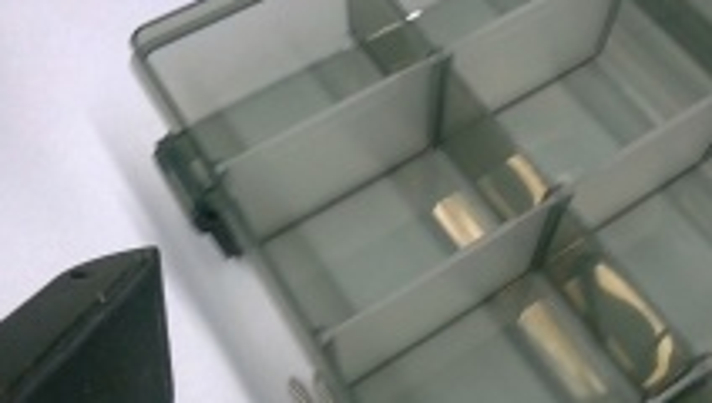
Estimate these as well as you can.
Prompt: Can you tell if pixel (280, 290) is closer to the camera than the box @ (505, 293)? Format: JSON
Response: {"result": true}

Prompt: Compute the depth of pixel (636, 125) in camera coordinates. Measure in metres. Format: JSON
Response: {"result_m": 0.218}

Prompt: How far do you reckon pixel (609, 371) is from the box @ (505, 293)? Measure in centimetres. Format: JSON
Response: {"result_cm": 3.4}

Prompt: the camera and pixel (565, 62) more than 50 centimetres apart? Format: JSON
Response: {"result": false}

